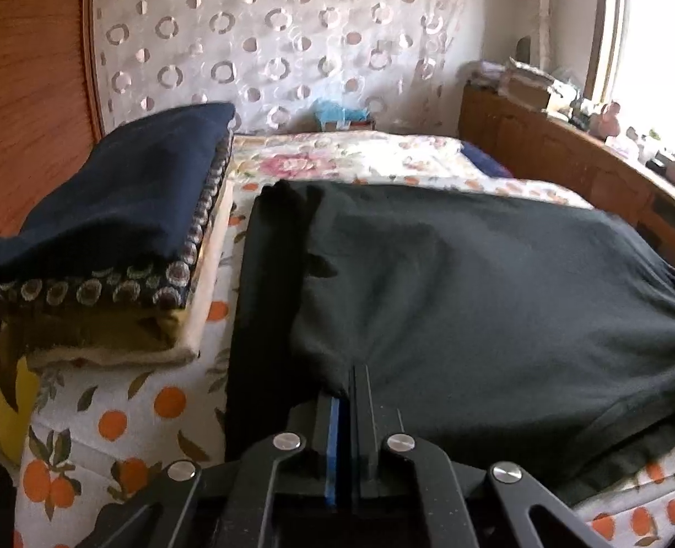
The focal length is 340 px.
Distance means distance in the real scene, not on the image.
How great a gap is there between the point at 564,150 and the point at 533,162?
0.778ft

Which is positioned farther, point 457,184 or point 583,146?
point 583,146

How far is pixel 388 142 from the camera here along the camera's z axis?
1.348 metres

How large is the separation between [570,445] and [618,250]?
0.284 metres

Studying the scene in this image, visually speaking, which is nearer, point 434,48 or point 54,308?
point 54,308

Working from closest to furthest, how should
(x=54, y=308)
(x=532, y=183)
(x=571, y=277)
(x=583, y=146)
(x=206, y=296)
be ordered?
(x=54, y=308) < (x=206, y=296) < (x=571, y=277) < (x=532, y=183) < (x=583, y=146)

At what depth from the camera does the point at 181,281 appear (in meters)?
0.167

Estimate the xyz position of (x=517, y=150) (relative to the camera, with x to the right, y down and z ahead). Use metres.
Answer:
(1.016, -0.724, 1.666)

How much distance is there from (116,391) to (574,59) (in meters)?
2.424

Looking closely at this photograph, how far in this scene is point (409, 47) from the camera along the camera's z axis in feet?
5.712

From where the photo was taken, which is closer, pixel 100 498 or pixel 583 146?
pixel 100 498

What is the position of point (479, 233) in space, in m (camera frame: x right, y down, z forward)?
(0.125, -0.037, 0.282)

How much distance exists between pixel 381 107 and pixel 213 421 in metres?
2.176

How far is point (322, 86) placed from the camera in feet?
6.022

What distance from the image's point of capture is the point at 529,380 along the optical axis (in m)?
0.160

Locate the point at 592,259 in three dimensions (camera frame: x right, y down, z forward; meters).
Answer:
(0.259, -0.019, 0.277)

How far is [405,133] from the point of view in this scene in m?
2.109

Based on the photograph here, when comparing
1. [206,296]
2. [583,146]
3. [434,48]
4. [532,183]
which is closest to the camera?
[206,296]

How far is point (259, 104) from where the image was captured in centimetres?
180.7

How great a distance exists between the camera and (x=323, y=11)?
5.011ft

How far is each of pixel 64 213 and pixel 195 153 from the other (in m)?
0.107

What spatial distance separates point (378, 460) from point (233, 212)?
0.296 m

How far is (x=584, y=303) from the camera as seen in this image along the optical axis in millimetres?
218
